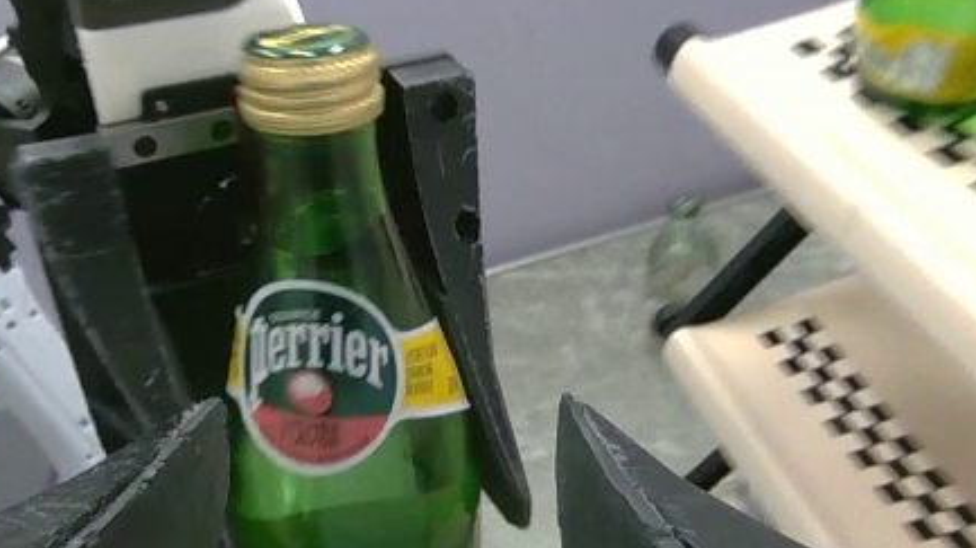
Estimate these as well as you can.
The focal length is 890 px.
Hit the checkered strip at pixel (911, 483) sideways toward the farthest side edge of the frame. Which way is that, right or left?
left
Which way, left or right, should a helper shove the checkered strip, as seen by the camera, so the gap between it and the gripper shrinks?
left
